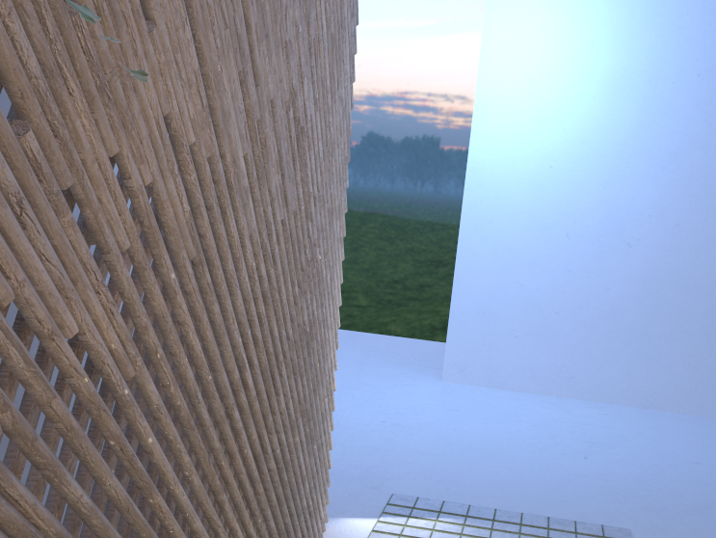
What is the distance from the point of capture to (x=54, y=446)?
51.4 inches

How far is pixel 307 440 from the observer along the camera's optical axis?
3.61 m

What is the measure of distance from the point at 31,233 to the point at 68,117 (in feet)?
0.66

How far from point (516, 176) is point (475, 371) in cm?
190

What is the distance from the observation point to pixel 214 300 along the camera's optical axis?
202 cm

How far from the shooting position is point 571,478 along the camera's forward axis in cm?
578

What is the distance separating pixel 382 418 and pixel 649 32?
165 inches

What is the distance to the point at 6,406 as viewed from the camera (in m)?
1.05

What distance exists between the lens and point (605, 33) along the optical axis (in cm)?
832

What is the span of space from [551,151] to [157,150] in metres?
7.23

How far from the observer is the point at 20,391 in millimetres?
3391

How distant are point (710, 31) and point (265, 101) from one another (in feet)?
22.1

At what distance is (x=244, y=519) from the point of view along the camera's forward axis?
2422 mm

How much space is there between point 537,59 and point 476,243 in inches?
64.7

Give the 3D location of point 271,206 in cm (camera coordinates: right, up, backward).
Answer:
(-26, 17, -268)

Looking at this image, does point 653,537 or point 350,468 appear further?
point 350,468

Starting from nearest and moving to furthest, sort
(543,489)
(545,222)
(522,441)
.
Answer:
(543,489)
(522,441)
(545,222)

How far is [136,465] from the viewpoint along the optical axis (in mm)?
1501

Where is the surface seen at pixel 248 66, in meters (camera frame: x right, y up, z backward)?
(-0.27, 0.46, -2.29)

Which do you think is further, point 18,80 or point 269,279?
point 269,279

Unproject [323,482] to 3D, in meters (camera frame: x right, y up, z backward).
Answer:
(-0.20, -1.11, -4.28)

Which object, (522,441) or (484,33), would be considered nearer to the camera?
(522,441)

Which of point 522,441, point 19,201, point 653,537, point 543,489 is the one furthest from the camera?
point 522,441
